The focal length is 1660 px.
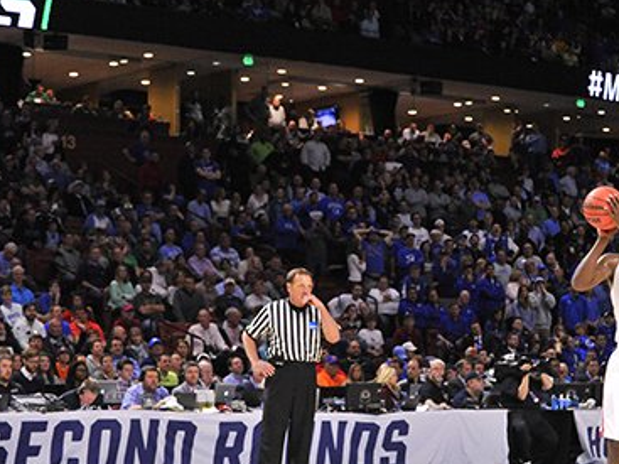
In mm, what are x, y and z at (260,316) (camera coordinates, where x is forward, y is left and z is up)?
(14789, 436, -752)

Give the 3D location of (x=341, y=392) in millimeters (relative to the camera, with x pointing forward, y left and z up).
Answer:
(21181, -410, -2050)

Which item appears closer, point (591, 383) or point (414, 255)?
point (591, 383)

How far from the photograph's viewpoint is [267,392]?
14.6m

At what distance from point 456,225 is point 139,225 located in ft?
26.2

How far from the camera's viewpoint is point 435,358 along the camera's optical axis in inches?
976

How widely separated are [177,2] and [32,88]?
12.1ft

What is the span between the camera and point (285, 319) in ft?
47.7

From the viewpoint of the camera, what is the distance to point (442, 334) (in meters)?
27.9

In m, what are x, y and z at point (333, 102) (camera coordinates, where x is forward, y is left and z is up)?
(41.82, -0.60, 3.28)

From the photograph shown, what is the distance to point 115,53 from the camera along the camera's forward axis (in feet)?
118

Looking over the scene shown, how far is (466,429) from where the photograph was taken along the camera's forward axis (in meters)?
21.2

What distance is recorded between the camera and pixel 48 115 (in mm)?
32240

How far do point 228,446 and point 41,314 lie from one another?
5.05m

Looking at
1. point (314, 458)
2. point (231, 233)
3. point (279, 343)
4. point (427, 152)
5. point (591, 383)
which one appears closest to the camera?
point (279, 343)

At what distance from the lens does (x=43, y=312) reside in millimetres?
23400

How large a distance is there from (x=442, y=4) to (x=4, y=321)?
67.8 ft

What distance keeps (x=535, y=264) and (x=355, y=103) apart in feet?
36.9

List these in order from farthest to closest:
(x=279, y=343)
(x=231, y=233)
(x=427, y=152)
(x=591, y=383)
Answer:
(x=427, y=152) > (x=231, y=233) > (x=591, y=383) > (x=279, y=343)

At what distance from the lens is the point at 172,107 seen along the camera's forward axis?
37503mm

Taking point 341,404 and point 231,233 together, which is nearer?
point 341,404

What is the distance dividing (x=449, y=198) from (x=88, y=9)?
812 cm

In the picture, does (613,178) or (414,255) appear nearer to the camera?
(414,255)
